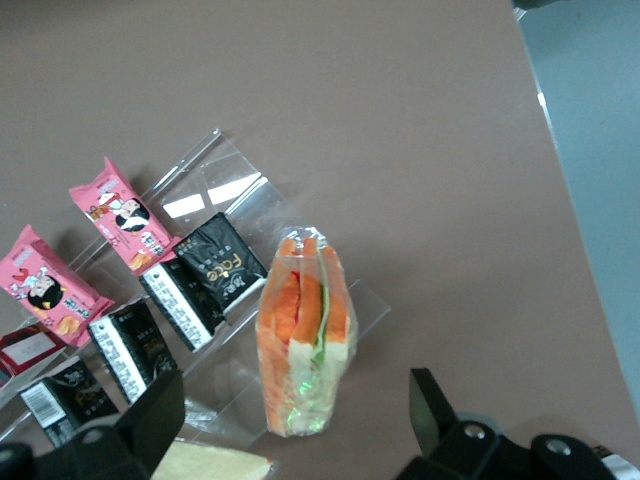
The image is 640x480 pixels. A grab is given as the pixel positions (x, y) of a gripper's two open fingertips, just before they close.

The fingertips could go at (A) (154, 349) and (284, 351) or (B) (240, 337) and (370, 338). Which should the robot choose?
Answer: B

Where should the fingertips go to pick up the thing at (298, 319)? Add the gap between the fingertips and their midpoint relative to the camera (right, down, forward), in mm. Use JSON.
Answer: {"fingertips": [[228, 348], [379, 356]], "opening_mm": 88, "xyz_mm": [-11, 65, 224]}

